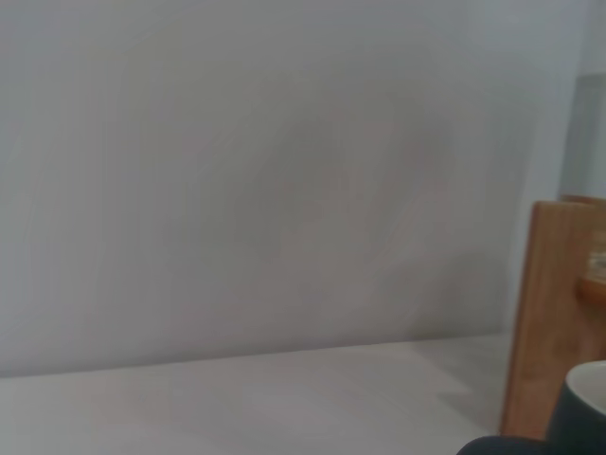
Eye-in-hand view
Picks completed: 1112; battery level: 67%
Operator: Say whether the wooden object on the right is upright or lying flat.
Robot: upright
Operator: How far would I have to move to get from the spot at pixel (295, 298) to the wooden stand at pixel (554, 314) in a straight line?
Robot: 20.3 cm
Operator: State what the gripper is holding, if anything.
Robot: nothing visible
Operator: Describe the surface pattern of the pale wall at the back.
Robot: It is plain and pale grey, with soft, faint shadows towards the right.
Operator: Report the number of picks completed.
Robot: 1112 picks
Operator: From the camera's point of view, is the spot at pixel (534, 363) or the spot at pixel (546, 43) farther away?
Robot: the spot at pixel (546, 43)
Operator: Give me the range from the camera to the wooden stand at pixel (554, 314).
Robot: 32.8 cm
